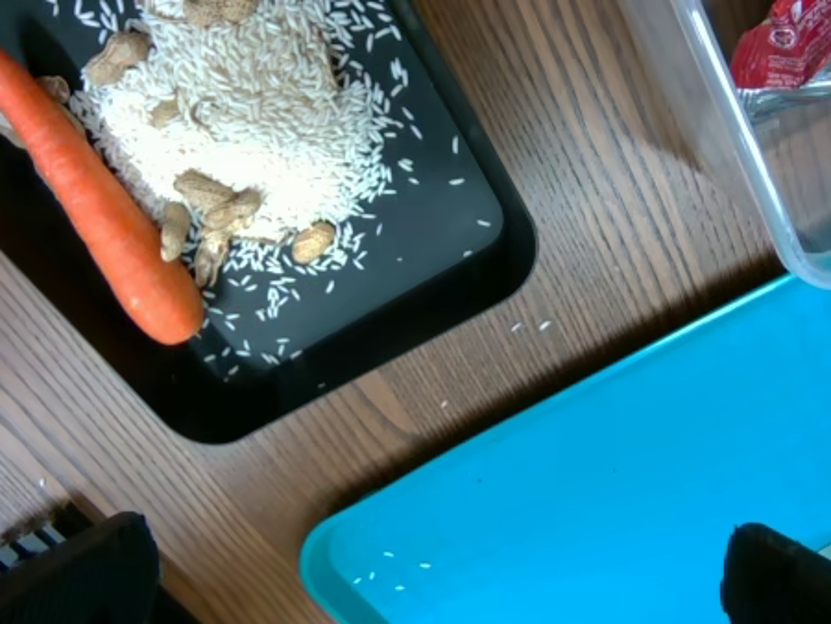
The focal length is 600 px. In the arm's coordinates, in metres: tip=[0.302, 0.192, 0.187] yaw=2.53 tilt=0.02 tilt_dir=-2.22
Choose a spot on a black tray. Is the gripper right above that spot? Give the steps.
Black tray: pixel (445, 264)
Going straight down, the gripper lands at: (440, 225)
Offset right in the image ≈ 0.003 m
Offset up in the image ≈ -0.018 m
Image right, in the arm's axes = (cos(yaw), sin(yaw)) = (cos(2.53), sin(2.53)) = (-0.819, 0.574)
Image up, in the arm's axes = (-sin(yaw), cos(yaw)) = (-0.574, -0.819)
Move = offset right × image right + offset up × image up = 0.003 × (-0.819, 0.574) + (-0.018) × (-0.574, -0.819) = (0.008, 0.016) m
New position = tip + move = (0.302, 0.192) + (0.008, 0.016) = (0.310, 0.208) m
Length of the move = √(0.008² + 0.016²) = 0.018 m
Lined up (within 0.02 m)? 0.018 < 0.02, so yes
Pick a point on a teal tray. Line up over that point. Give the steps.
Teal tray: pixel (818, 416)
Going straight down, the gripper lands at: (440, 225)
Offset right in the image ≈ 0.198 m
Offset up in the image ≈ -0.099 m
Image right, in the arm's axes = (cos(yaw), sin(yaw)) = (cos(2.53), sin(2.53)) = (-0.819, 0.574)
Image up, in the arm's axes = (-sin(yaw), cos(yaw)) = (-0.574, -0.819)
Move = offset right × image right + offset up × image up = 0.198 × (-0.819, 0.574) + (-0.099) × (-0.574, -0.819) = (-0.105, 0.195) m
New position = tip + move = (0.302, 0.192) + (-0.105, 0.195) = (0.197, 0.387) m
Length of the move = √((-0.105)² + 0.195²) = 0.221 m
Lined up before moving (within 0.02 m)? 0.221 ≥ 0.02, so no
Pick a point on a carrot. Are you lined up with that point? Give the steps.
Carrot: pixel (154, 288)
Going straight down, the gripper lands at: (440, 225)
Offset right in the image ≈ -0.122 m
Offset up in the image ≈ -0.021 m
Image right, in the arm's axes = (cos(yaw), sin(yaw)) = (cos(2.53), sin(2.53)) = (-0.819, 0.574)
Image up, in the arm's axes = (-sin(yaw), cos(yaw)) = (-0.574, -0.819)
Move = offset right × image right + offset up × image up = -0.122 × (-0.819, 0.574) + (-0.021) × (-0.574, -0.819) = (0.112, -0.053) m
New position = tip + move = (0.302, 0.192) + (0.112, -0.053) = (0.414, 0.139) m
Length of the move = √(0.112² + (-0.053)²) = 0.124 m
Lined up (within 0.02 m)? 0.124 ≥ 0.02, so no
